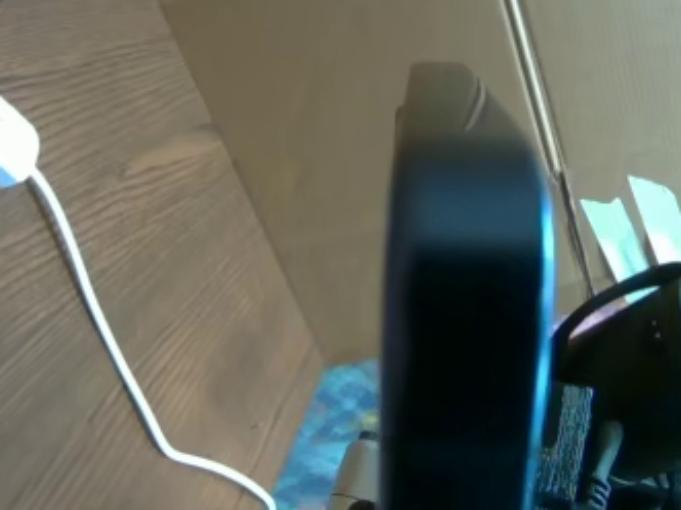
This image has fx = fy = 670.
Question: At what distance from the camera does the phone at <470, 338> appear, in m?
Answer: around 0.051 metres

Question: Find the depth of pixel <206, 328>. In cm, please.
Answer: around 81.4 centimetres

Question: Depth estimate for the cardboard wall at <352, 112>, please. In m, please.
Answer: around 0.932 metres

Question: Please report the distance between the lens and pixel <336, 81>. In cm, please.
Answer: around 92.1 centimetres

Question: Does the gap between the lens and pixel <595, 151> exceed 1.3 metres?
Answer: no

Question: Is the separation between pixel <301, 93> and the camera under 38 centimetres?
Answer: no

